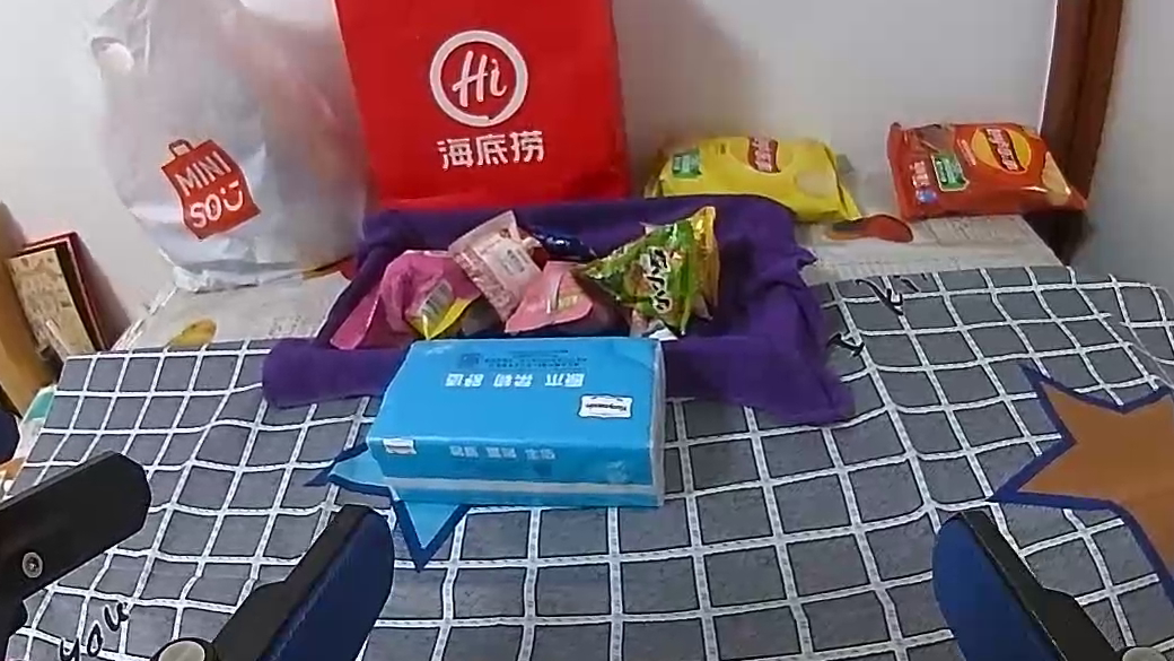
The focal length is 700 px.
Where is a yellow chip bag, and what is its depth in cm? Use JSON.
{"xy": [797, 172], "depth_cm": 61.9}
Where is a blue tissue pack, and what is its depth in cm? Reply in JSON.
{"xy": [527, 422], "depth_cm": 34.9}
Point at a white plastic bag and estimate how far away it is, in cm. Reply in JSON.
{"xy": [227, 121], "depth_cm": 49.0}
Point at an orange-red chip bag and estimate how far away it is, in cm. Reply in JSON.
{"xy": [947, 166], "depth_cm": 61.9}
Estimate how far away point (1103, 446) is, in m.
0.366
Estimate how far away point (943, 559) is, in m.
0.108
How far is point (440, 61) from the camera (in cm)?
52.9
